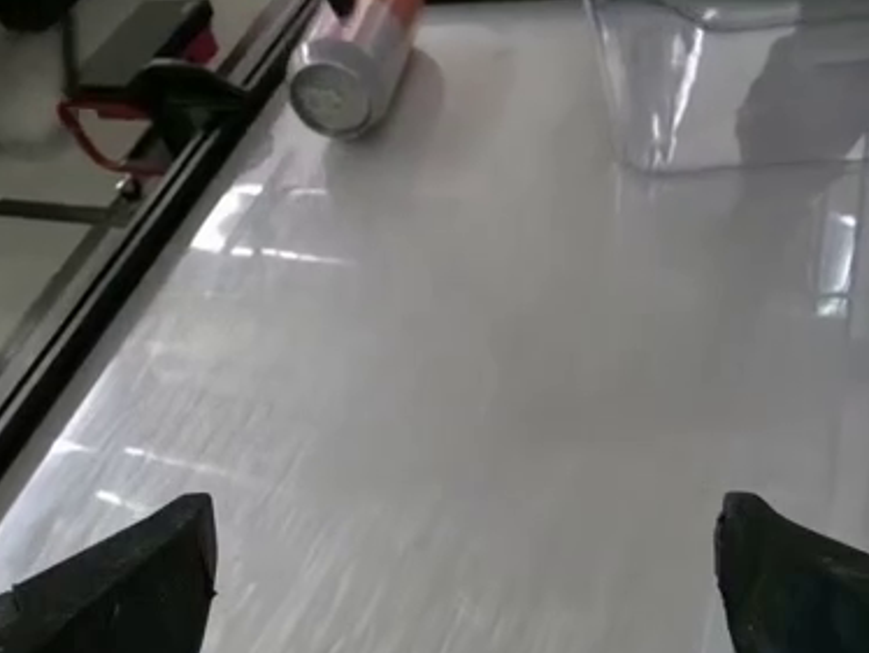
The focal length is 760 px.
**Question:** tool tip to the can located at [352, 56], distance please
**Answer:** Distance is 0.418 m.

